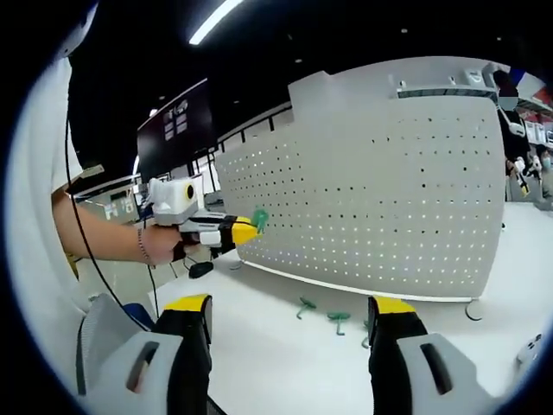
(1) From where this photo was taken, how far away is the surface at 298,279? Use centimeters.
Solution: about 46.4 centimetres
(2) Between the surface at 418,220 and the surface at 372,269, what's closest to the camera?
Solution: the surface at 418,220
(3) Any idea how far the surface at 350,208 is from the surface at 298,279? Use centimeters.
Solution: about 24.8 centimetres
